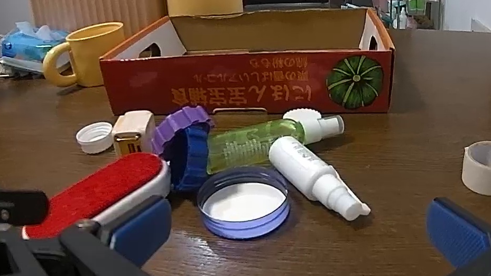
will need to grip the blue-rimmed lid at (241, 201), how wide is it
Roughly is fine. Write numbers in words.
Seven centimetres
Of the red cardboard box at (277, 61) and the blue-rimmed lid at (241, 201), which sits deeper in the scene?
The red cardboard box
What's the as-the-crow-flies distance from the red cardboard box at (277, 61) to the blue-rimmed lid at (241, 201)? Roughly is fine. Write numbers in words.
Sixteen centimetres
